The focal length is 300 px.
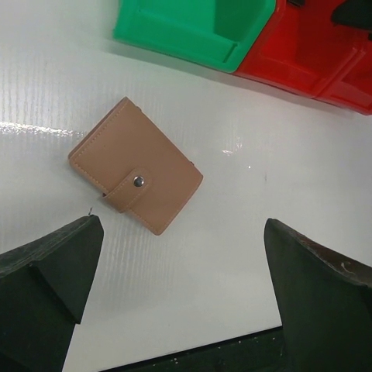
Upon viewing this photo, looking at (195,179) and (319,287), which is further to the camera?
(195,179)

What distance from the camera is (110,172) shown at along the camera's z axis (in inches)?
9.84

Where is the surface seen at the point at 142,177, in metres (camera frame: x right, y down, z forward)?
(-0.037, -0.007, 0.261)

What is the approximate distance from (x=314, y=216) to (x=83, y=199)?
0.992 ft

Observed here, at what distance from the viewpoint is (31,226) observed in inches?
9.52

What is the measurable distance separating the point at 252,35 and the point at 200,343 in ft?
1.03

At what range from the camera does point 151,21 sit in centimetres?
23.5

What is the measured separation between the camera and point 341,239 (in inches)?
17.36

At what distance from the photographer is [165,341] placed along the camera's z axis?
30.8cm

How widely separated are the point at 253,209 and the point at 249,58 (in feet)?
0.54

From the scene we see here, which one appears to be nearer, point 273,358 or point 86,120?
point 86,120

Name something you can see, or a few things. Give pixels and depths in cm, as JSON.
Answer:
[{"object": "card holder", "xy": [135, 176], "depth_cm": 25.7}]

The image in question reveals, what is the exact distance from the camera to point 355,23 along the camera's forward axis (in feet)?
0.91

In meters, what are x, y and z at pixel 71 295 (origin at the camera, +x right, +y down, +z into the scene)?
(-0.043, 0.041, 0.114)

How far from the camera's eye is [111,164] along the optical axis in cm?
25.0

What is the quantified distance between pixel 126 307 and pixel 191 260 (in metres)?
0.08

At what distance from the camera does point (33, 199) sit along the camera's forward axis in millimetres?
242

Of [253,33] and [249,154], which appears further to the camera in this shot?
[249,154]
